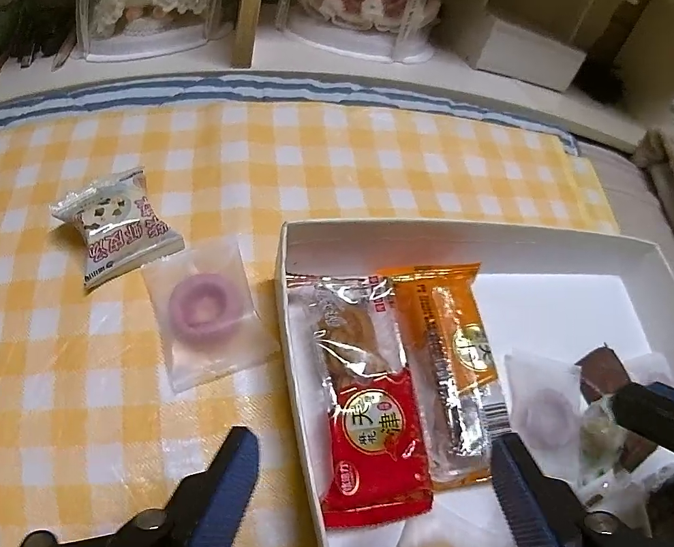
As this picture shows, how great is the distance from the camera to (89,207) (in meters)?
0.216

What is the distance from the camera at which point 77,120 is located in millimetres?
276

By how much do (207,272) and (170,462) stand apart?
10.3 cm

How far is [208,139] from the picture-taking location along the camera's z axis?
0.953 feet

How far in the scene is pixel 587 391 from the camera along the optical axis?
250 mm

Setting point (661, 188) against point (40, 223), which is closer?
point (40, 223)

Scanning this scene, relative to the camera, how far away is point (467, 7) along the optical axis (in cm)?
45.7

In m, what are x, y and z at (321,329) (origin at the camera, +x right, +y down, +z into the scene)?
(-0.008, 0.028, 0.220)

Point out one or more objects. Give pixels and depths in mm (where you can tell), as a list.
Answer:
- wrapped purple ring sweet (204,304)
- white biscuit packet (118,233): 216 mm
- red packet (374,417): 193 mm
- orange packet (450,369): 219 mm
- white box (465,233): 250 mm

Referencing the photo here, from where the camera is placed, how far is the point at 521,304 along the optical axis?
0.922 feet

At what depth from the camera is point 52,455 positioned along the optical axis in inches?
6.51

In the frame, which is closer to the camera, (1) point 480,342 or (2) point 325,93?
(1) point 480,342

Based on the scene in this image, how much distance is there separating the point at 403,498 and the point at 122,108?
1.066 feet

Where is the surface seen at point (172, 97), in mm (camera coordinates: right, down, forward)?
(-131, -142, 309)

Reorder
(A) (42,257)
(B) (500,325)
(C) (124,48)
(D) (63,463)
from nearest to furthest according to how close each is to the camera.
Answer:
1. (D) (63,463)
2. (A) (42,257)
3. (B) (500,325)
4. (C) (124,48)

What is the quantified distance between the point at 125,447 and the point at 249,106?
250 millimetres

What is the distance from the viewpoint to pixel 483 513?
0.647 feet

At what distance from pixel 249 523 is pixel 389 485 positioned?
0.068 meters
